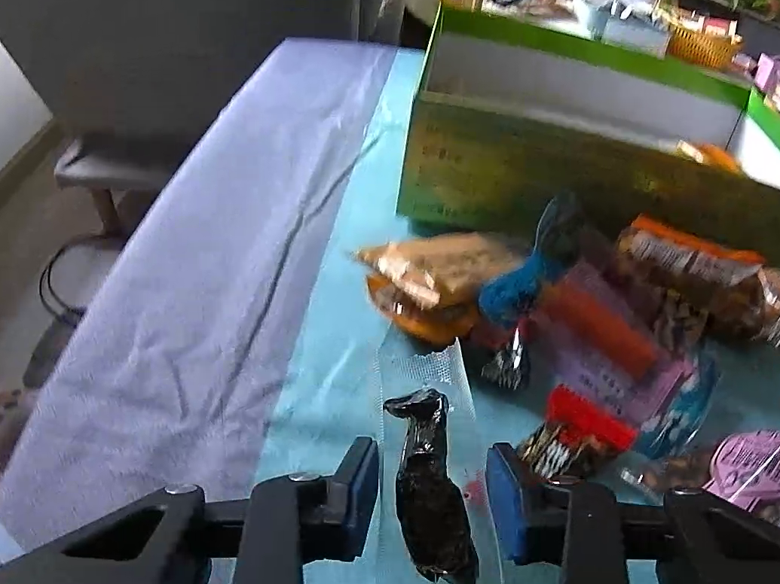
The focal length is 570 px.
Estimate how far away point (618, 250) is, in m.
0.23
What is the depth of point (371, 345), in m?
0.23
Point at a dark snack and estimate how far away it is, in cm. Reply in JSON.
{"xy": [429, 506], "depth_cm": 13.3}
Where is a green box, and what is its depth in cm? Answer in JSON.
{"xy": [513, 139], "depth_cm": 25.1}
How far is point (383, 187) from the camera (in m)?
0.31
